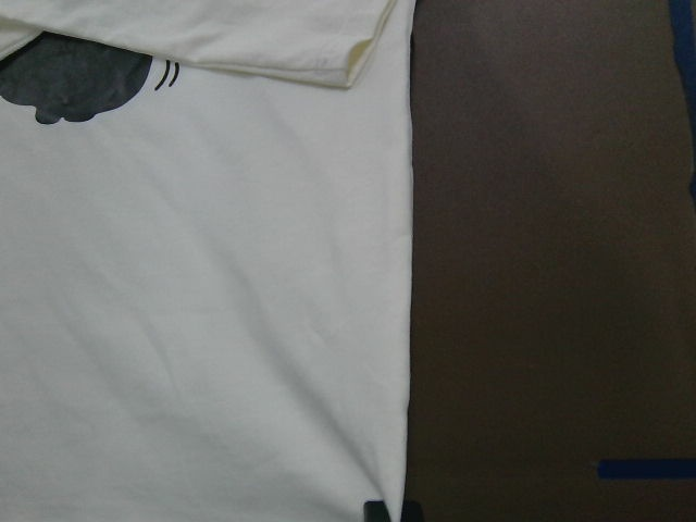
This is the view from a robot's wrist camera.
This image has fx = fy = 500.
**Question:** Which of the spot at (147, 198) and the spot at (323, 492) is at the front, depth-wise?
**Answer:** The spot at (323, 492) is the nearer one.

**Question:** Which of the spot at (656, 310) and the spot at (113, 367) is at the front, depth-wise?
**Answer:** The spot at (656, 310) is the nearer one.

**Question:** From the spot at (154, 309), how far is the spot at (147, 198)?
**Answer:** Roughly 6.9 cm.

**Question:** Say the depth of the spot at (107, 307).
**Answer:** It's roughly 31.7 cm from the lens.

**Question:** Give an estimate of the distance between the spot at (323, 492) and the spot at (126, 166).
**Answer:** Roughly 22.6 cm.

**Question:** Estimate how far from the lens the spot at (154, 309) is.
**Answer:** 31.0 cm from the camera.

